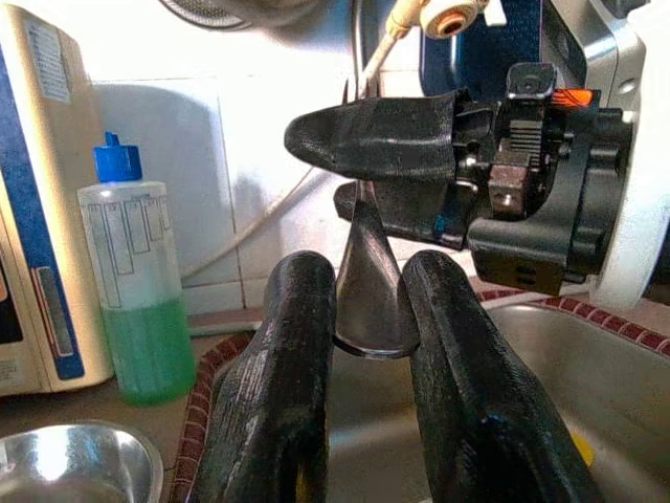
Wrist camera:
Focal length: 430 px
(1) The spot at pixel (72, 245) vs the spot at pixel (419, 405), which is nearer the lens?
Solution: The spot at pixel (419, 405).
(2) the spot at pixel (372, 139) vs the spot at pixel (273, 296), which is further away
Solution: The spot at pixel (372, 139).
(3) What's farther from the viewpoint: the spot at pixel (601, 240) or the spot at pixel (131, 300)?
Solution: The spot at pixel (131, 300).
